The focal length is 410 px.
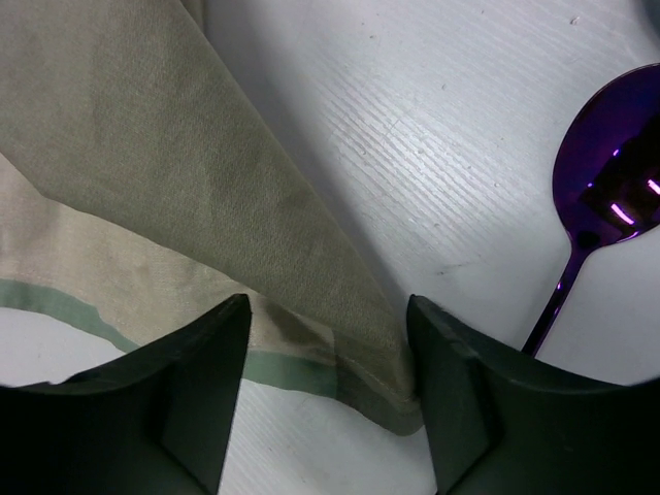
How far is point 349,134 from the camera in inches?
6.44

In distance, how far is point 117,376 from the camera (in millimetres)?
73

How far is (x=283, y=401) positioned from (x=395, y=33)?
15.7 cm

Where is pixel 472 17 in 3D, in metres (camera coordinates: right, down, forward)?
(0.054, -0.084, 0.148)

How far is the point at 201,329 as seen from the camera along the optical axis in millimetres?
106

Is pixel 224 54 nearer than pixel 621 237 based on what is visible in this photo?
No

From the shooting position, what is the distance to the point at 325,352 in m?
0.164

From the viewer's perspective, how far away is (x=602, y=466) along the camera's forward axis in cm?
4.8

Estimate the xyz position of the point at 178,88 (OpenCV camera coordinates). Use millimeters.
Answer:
(-38, -41, 104)

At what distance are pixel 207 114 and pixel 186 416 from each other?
0.242 ft

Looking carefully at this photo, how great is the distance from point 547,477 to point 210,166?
96 millimetres

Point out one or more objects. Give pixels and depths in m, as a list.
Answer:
- purple spoon [603, 176]: 0.119 m

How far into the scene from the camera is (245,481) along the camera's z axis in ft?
0.591

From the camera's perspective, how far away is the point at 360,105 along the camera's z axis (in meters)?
0.162

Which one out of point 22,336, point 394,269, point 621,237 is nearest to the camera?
point 621,237

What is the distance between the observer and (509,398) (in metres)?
0.064

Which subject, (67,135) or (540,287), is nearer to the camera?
(67,135)

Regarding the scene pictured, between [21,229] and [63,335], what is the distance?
64mm
